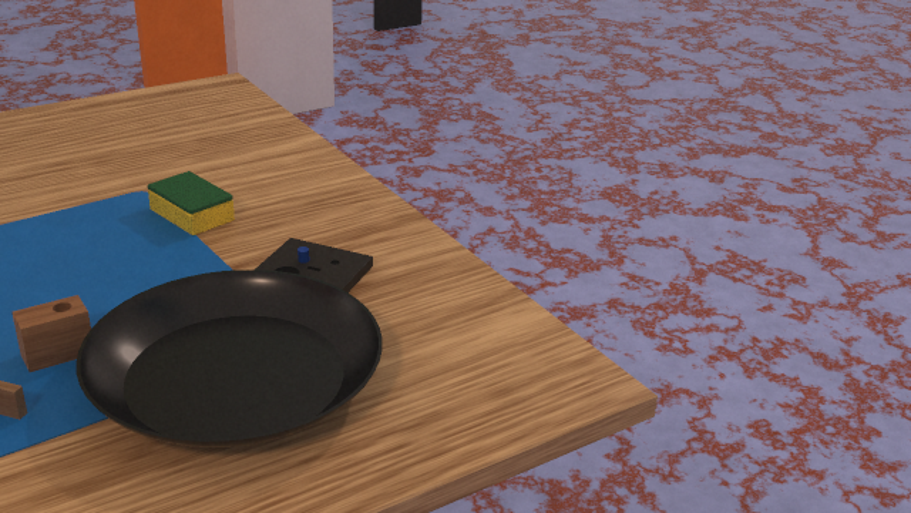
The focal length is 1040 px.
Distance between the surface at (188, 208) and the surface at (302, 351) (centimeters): 28.2
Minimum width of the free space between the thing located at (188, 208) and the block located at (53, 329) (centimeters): 21.8
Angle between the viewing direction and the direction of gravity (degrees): 61
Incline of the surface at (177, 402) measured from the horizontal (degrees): 0
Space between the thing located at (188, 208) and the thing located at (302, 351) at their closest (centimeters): 14.9
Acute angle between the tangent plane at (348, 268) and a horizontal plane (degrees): 1
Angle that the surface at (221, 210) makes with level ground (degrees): 89
